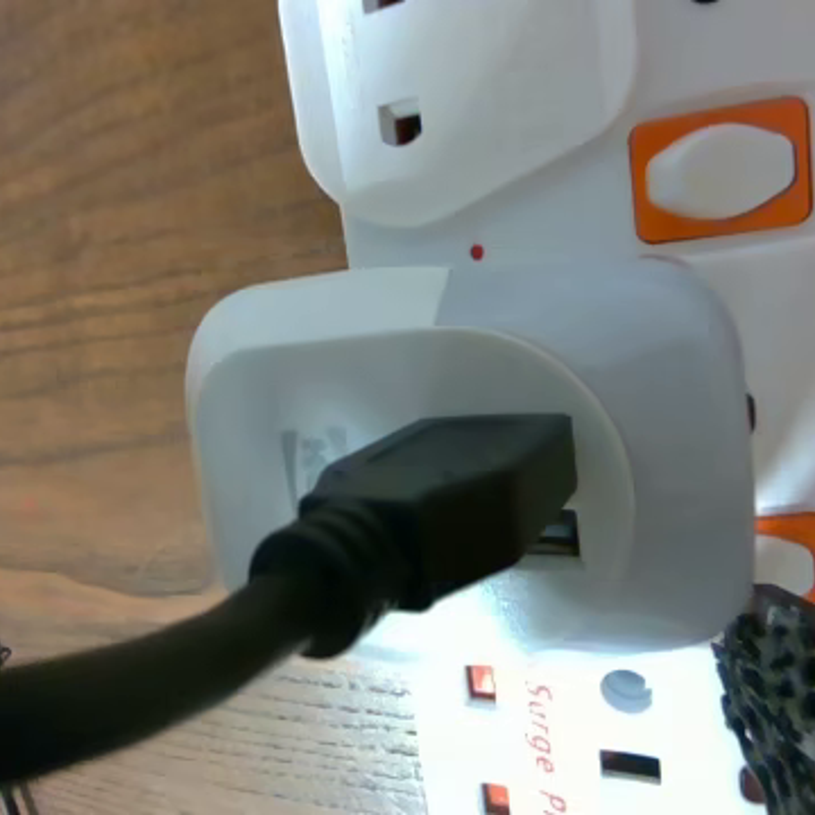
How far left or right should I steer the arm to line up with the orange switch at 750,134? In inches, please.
right: 2
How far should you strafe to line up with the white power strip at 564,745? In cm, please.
right: 4
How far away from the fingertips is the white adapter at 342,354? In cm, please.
4
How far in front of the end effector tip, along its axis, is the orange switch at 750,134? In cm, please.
2
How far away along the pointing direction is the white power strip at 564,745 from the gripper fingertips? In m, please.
0.01
